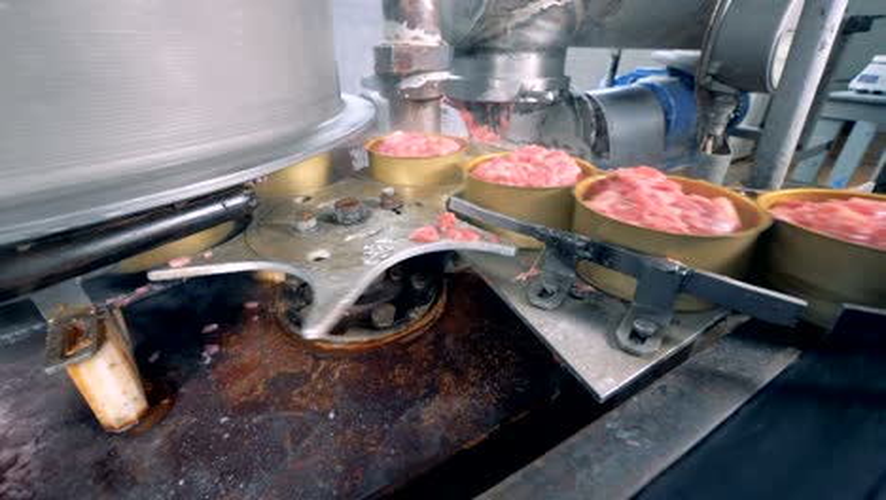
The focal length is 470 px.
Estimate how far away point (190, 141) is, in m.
0.213
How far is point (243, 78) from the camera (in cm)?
22.3
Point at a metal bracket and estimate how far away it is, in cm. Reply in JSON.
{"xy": [334, 247], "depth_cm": 25.4}
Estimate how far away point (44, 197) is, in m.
0.184
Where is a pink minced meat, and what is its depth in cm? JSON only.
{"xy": [661, 203], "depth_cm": 23.8}
